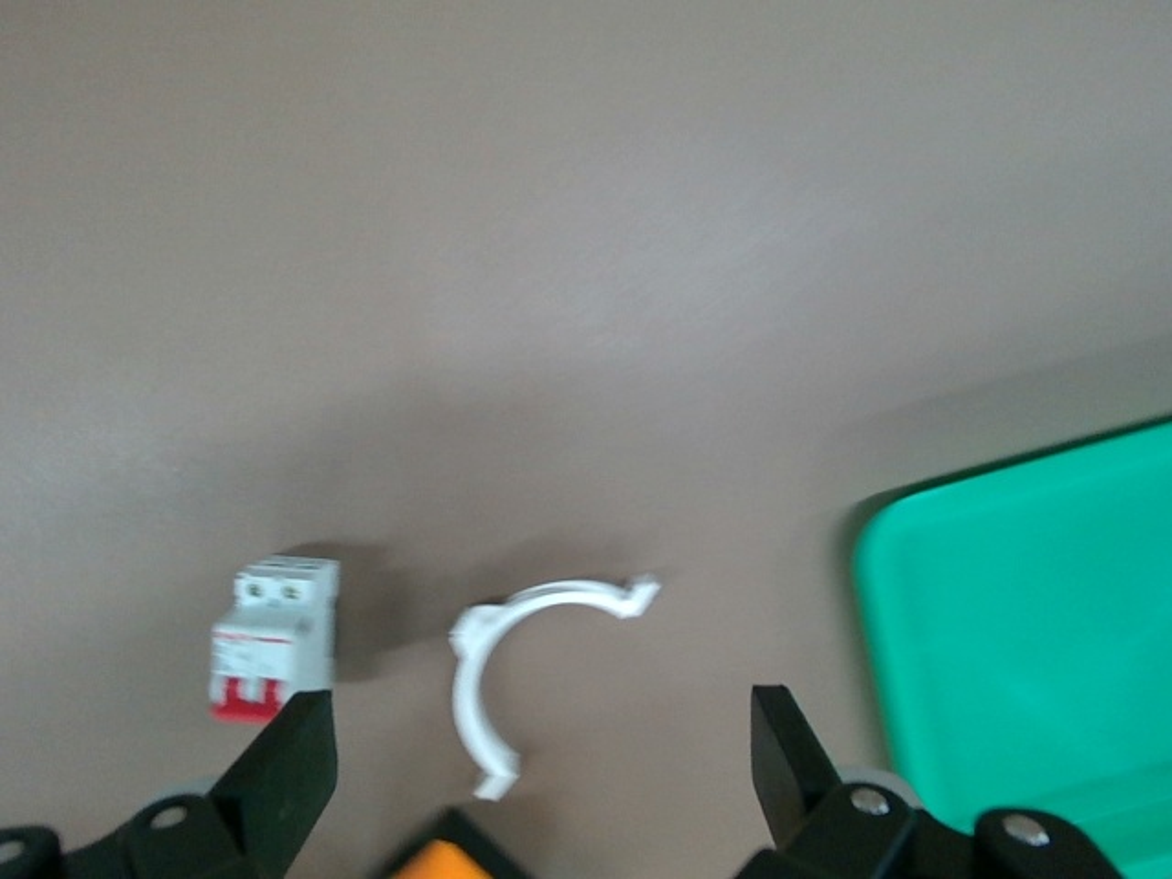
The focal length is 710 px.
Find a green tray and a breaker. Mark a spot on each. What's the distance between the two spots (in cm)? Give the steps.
Green tray: pixel (1026, 625), depth ≈ 40.8 cm
Breaker: pixel (277, 638), depth ≈ 33.9 cm
Difference in the image plane ≈ 40.4 cm
Depth difference = 40.8 - 33.9 = 6.9 cm
Distance = √(difference in the image plane² + depth difference²) = √(40.4² + 6.9²) = 41.0 cm
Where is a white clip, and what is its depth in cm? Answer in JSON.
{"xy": [478, 632], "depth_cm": 38.6}
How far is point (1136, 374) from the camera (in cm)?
39.1
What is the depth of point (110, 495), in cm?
37.5
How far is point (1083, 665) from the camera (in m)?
0.414
